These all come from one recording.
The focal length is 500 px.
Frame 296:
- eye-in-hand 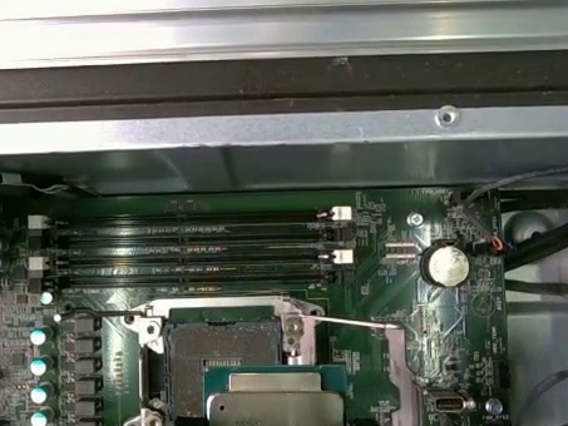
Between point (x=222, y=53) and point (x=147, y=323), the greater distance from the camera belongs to point (x=222, y=53).
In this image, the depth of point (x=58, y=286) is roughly 24.1 centimetres.
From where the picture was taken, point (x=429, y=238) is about 25.8 centimetres away.
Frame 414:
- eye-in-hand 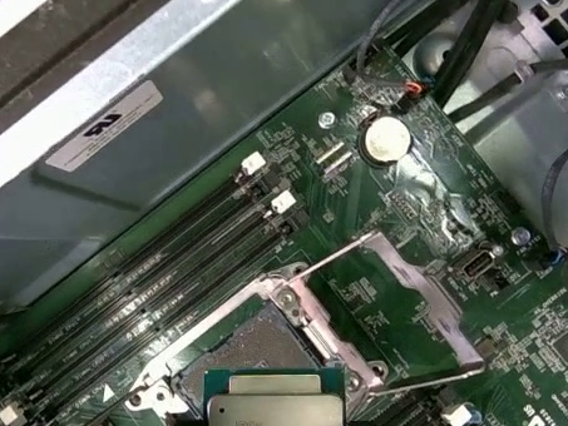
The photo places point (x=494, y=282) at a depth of 22.3 centimetres.
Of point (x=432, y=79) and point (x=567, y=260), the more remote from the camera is point (x=432, y=79).
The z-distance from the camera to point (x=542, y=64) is 24.6 centimetres.
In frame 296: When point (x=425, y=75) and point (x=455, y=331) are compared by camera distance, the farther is point (x=455, y=331).
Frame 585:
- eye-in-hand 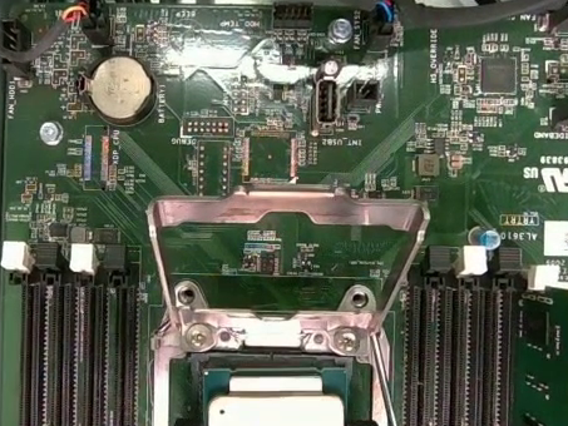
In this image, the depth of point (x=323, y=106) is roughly 15.5 centimetres.
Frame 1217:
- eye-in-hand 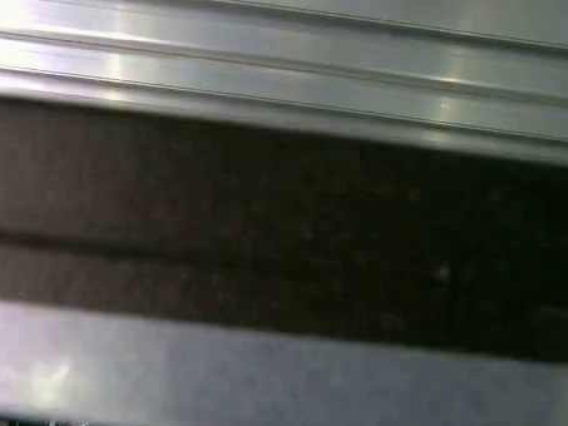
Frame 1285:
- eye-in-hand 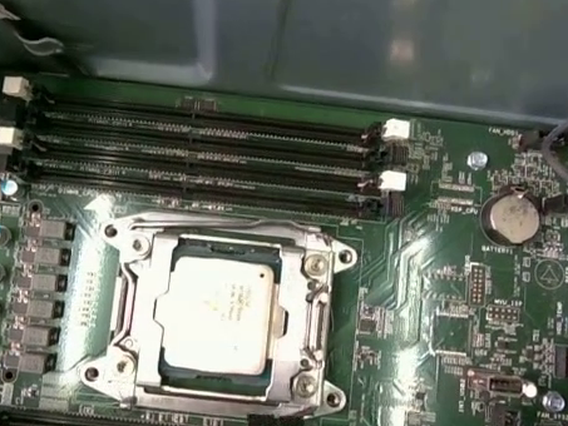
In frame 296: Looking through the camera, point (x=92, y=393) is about 23.6 centimetres away.
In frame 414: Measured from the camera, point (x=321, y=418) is 15.2 centimetres away.
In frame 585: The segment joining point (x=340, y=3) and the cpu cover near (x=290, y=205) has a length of 9.1 centimetres.
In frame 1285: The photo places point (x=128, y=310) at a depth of 18.4 centimetres.
